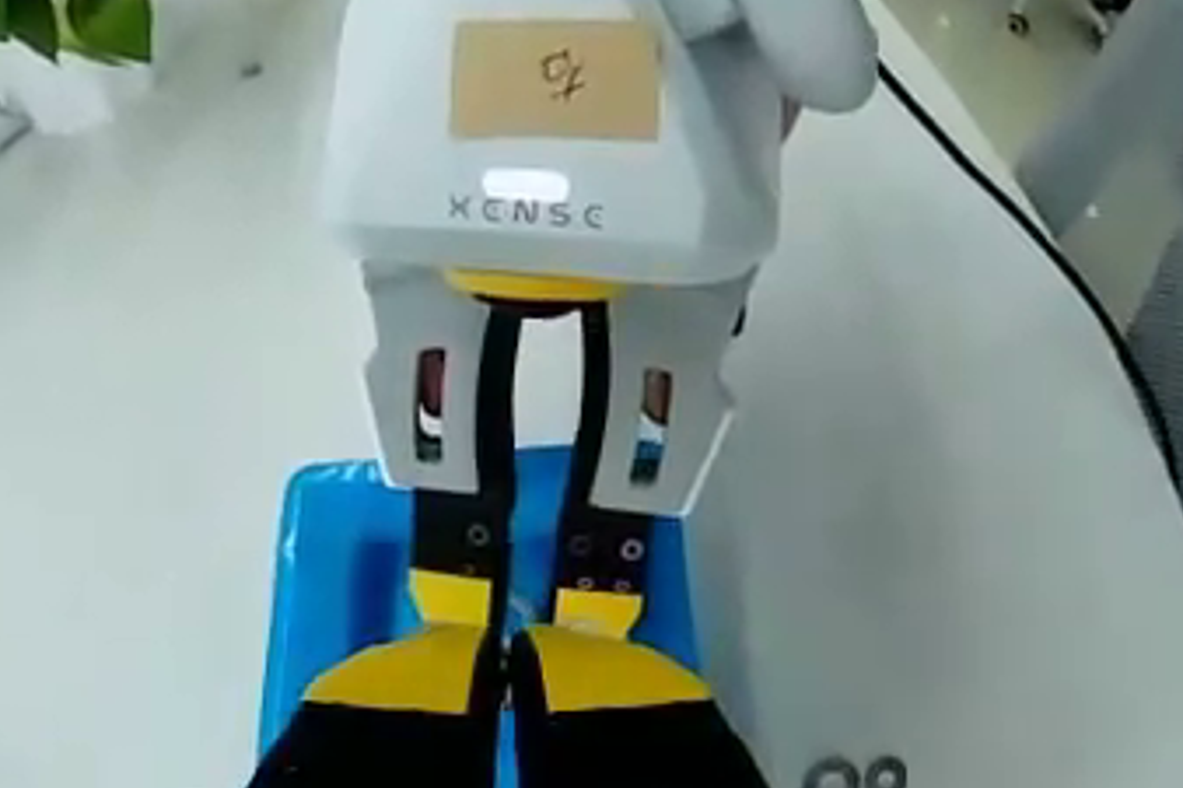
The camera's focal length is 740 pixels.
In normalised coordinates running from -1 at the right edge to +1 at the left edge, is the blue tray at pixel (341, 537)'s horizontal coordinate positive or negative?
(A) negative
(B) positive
(B)

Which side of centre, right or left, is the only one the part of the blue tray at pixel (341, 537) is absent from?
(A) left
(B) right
(B)

